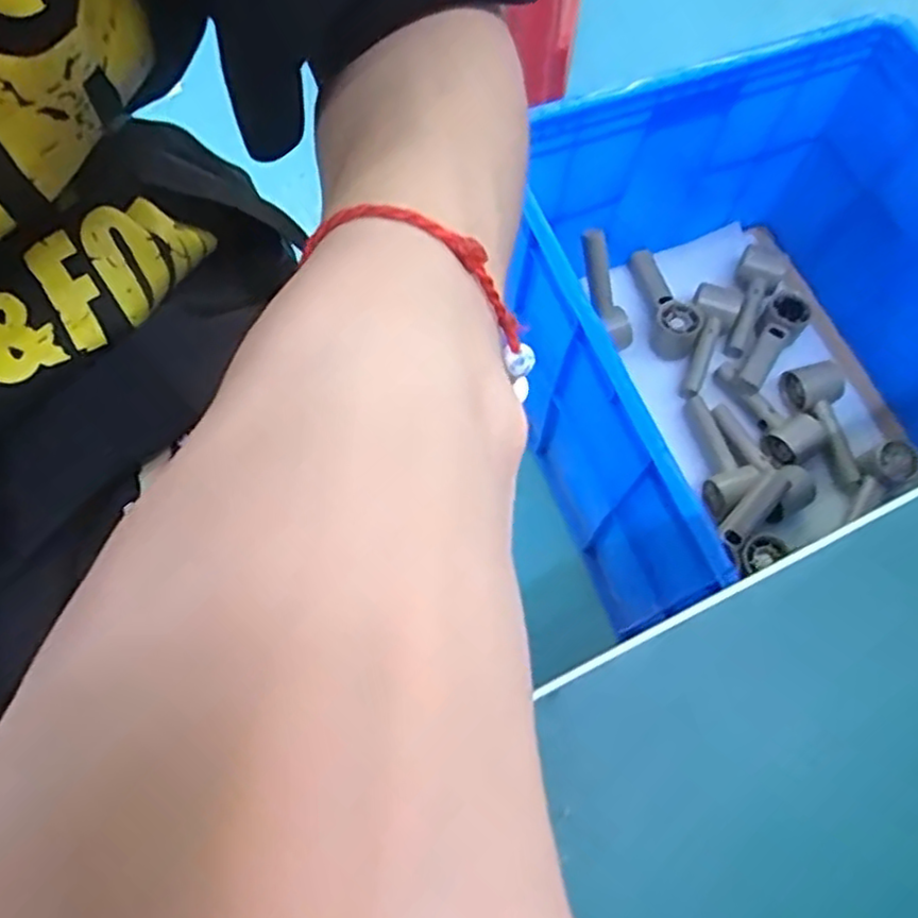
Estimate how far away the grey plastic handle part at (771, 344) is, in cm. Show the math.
Opposite edges: (801, 296), (738, 383)
True size ≈ 14.3 cm
Apparent size = √((801 - 738)² + (383 - 296)²) = 107 px
Focal length ≈ 720 px
Depth = focal length × true size / apparent size = 720 × 14.3 / 107 = 96.2 cm
